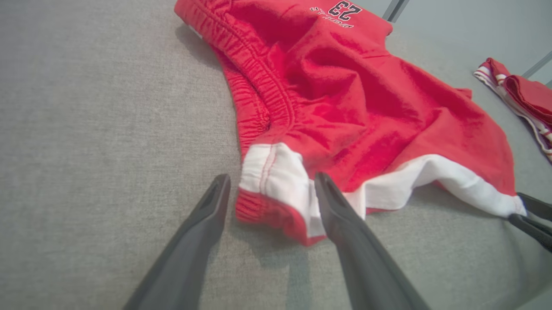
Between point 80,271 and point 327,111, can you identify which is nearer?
point 80,271

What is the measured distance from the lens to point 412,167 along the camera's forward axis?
12.6cm

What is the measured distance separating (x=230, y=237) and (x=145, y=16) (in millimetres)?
206

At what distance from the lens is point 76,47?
0.14 meters

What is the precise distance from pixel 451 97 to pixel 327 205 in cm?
20.7

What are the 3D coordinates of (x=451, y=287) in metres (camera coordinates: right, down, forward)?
(0.118, 0.083, 0.137)

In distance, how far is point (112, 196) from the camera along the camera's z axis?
0.337ft

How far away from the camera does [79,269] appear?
0.287 ft

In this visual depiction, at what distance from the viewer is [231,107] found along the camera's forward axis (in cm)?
14.7

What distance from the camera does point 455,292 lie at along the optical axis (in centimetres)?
13.6

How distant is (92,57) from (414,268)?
25.9cm

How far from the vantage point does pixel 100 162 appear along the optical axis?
0.354 ft

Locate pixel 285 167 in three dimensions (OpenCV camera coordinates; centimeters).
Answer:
(0.4, 0.1, 8.9)

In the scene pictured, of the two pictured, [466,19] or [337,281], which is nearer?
[337,281]

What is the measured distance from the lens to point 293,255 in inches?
4.59

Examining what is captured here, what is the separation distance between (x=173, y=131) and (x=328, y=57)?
110mm

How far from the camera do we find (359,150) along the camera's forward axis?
5.69 inches

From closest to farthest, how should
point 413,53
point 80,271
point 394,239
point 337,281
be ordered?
point 80,271 < point 337,281 < point 394,239 < point 413,53

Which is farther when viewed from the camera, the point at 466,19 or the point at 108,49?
the point at 466,19

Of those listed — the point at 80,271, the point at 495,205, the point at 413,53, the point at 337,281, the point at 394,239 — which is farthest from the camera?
the point at 413,53

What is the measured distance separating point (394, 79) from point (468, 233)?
0.15 m

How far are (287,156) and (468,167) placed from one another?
0.16 m

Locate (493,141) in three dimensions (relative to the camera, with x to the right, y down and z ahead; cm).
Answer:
(18.8, -2.0, 17.5)
